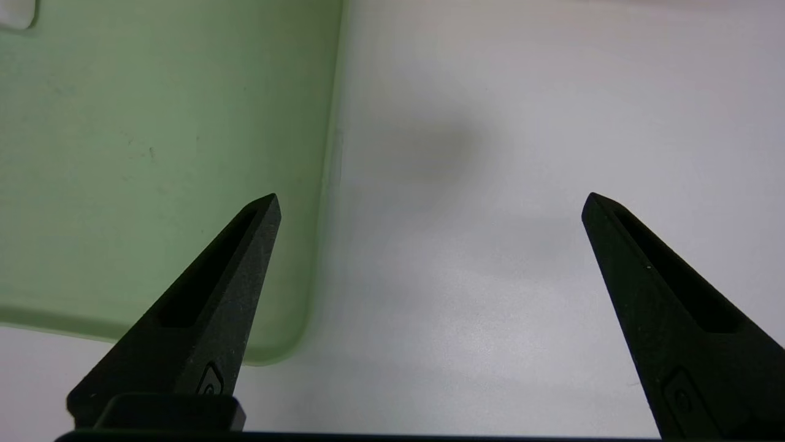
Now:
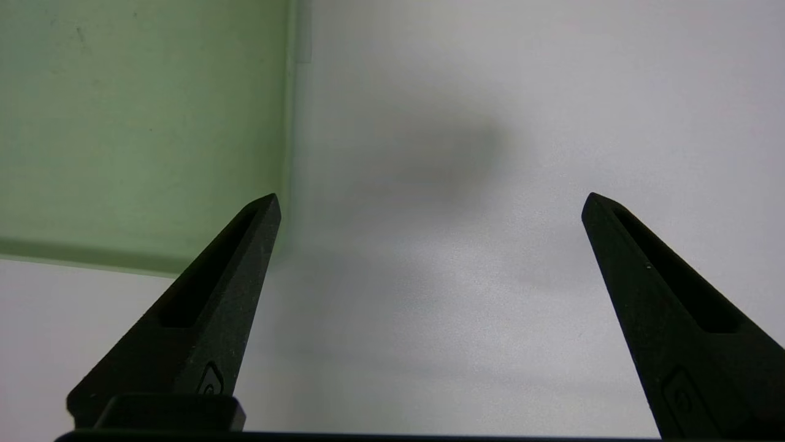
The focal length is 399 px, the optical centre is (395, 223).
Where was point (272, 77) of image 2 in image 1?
[307, 193]
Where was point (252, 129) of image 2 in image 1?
[287, 234]
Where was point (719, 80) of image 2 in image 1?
[671, 213]
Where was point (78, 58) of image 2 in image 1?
[146, 169]
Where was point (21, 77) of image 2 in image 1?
[97, 182]
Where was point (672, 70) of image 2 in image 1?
[634, 204]
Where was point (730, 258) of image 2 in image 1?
hidden
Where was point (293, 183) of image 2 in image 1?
[318, 280]
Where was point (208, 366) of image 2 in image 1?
on the gripper
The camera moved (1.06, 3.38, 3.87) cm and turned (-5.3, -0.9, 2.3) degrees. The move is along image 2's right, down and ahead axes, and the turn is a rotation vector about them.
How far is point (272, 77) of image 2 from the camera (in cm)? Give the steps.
Same point in image 1: (307, 193)
Lens distortion: small
With the camera's turn undone = (307, 193) rotated by (5.3, 0.9, -2.3) degrees = (311, 159)
Disparity in y = 159 − 77 = 82 px
Pixels from centre = 159 − 223 = -64 px
Depth = (focal length × move down − pixels from centre × move ahead) ÷ disparity = (399 × 3.38 − (-64) × 3.87) ÷ 82 = (1348.62 − (-247.68)) ÷ 82 = 1596.3 ÷ 82 = 19.5 cm
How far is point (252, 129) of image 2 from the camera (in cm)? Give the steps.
Same point in image 1: (287, 234)
Lens distortion: small
With the camera's turn undone = (287, 234) rotated by (5.3, 0.9, -2.3) degrees = (293, 201)
Disparity in y = 201 − 129 = 72 px
Pixels from centre = 201 − 223 = -22 px
Depth = (focal length × move down − pixels from centre × move ahead) ÷ disparity = (399 × 3.38 − (-22) × 3.87) ÷ 72 = (1348.62 − (-85.14)) ÷ 72 = 1433.76 ÷ 72 = 19.9 cm
